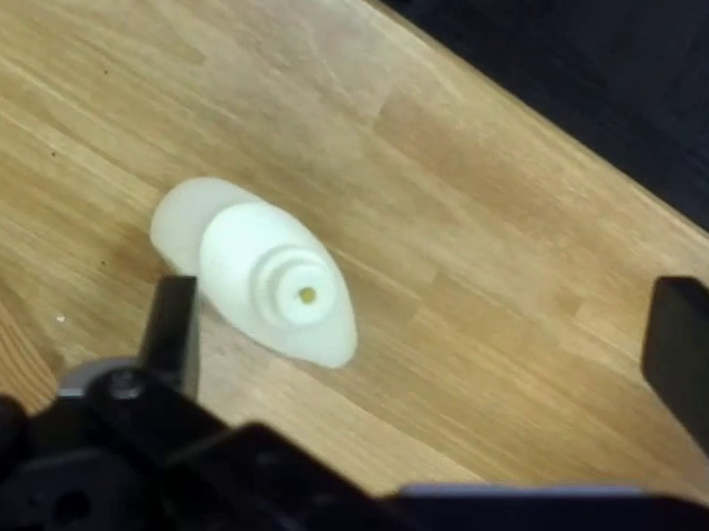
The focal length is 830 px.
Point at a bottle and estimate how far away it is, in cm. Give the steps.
Pixel: (256, 248)
Endpoints: (221, 317), (303, 225)
Size in pixels = sqrt((303 - 221)**2 + (317 - 225)**2) = 123 px
Actual size ~ 2.9 cm
Distance from the camera = focal length * actual size / size in pixels = 830 * 2.9 / 123 = 19.6 cm
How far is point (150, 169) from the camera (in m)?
0.26
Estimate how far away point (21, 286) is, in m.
0.25
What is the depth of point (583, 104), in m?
1.12
